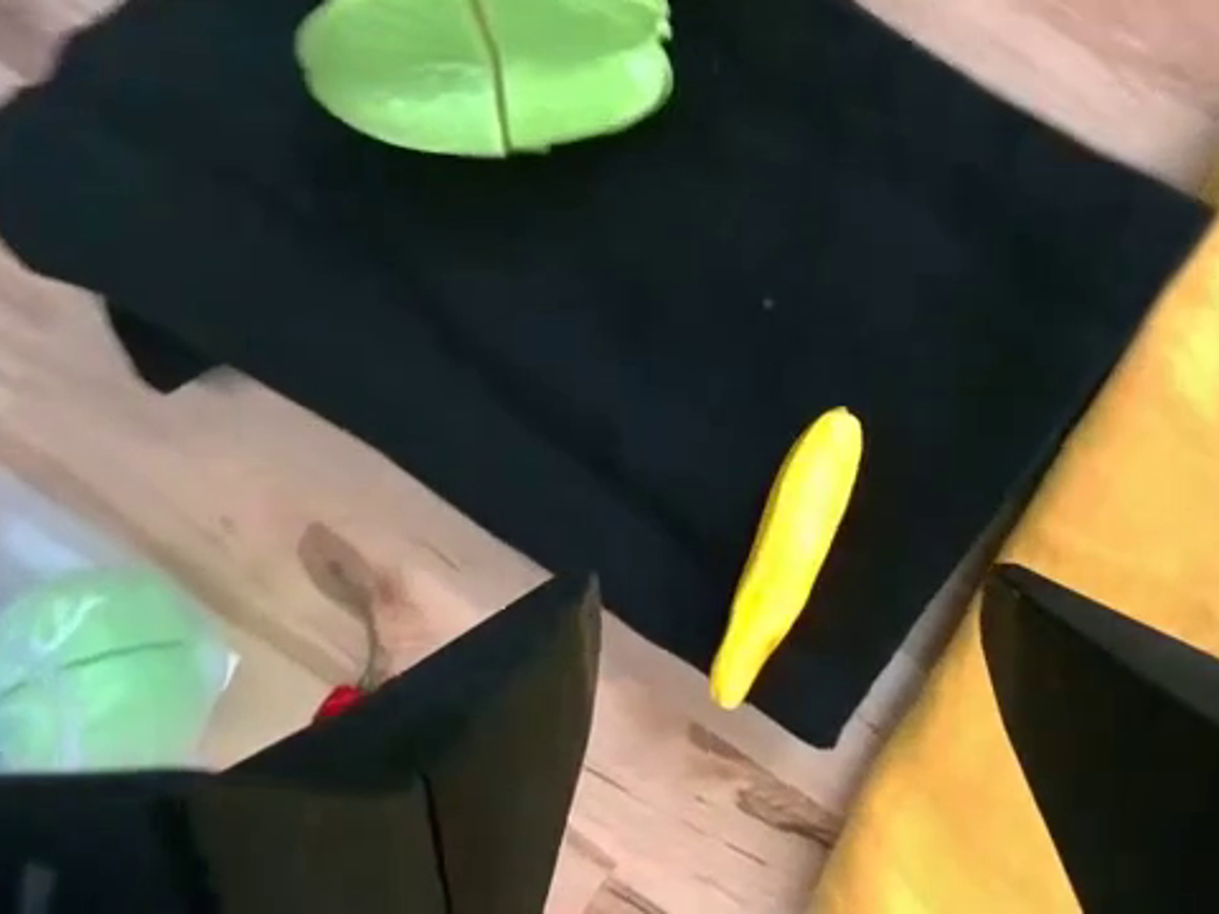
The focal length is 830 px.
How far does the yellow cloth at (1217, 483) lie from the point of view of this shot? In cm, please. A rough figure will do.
17 cm.
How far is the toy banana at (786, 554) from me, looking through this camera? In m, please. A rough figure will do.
0.17 m.
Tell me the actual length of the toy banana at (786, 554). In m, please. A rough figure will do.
0.07 m.
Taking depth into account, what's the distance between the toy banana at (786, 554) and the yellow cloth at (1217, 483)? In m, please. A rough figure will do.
0.09 m.
